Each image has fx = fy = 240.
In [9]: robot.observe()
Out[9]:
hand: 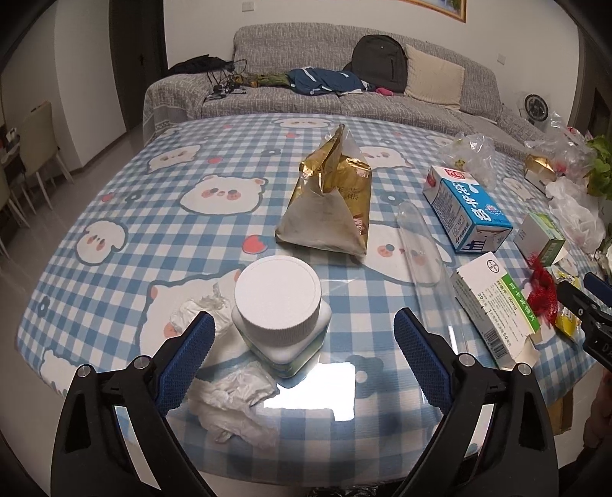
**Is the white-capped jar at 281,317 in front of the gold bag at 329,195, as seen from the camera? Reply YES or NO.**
YES

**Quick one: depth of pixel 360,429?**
0.109 m

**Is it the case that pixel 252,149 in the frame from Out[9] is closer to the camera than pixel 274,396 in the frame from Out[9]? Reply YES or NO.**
NO

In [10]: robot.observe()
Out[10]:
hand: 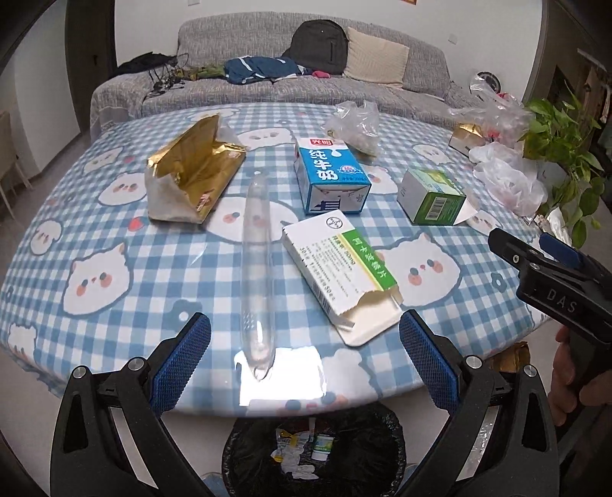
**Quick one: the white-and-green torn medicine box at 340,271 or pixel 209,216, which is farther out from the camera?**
Pixel 209,216

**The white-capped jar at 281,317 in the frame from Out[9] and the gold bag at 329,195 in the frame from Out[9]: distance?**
0.094 m

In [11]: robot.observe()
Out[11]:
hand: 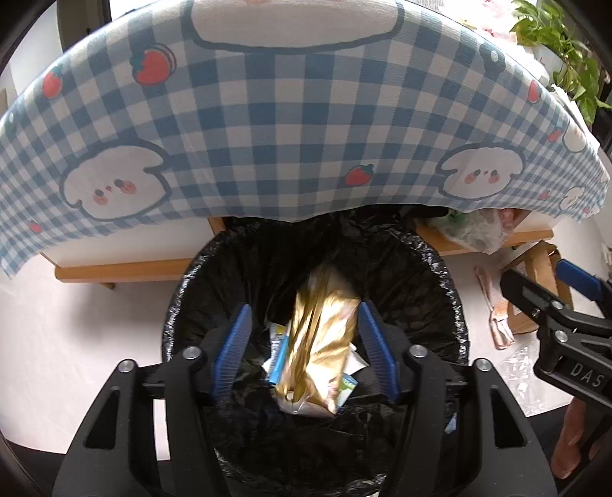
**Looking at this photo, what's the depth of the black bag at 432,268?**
0.214 m

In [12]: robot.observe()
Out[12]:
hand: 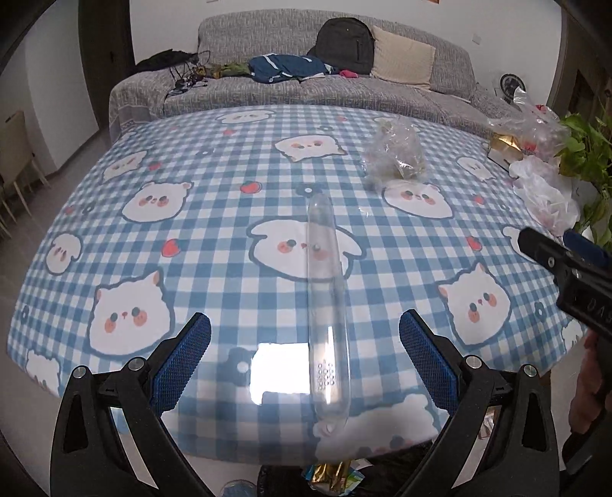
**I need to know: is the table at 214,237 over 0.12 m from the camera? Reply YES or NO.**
YES

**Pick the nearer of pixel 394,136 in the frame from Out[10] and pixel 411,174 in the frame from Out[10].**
Pixel 411,174 in the frame from Out[10]

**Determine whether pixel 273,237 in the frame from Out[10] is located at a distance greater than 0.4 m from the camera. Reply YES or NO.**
NO

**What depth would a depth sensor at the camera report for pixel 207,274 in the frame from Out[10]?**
0.194 m

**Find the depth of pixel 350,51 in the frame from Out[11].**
0.086 m

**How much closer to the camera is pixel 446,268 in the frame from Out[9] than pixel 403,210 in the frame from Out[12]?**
0.070 m

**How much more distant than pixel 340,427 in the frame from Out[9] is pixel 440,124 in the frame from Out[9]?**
0.694 m

